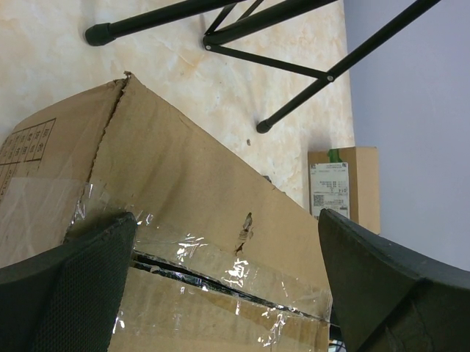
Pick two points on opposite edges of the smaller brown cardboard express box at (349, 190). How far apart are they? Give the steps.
True size ≈ 13.9 cm
Opposite edges: (310, 191), (379, 190)
Apparent size = √((379 − 310)² + (191 − 190)²) = 69 px
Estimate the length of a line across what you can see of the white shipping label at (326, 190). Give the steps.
True size ≈ 6.9 cm
Opposite edges: (312, 191), (348, 190)
Apparent size = √((348 − 312)² + (191 − 190)²) = 36 px
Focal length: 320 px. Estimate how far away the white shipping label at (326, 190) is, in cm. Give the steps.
Depth = focal length × true size ÷ apparent size = 320 × 6.9 ÷ 36 = 61.3 cm
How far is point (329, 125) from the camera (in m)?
0.700
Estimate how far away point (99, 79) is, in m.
0.312
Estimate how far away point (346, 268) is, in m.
0.113
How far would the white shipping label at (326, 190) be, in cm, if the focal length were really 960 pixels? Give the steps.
Depth = focal length × true size ÷ apparent size = 960 × 6.9 ÷ 36 = 184.0 cm
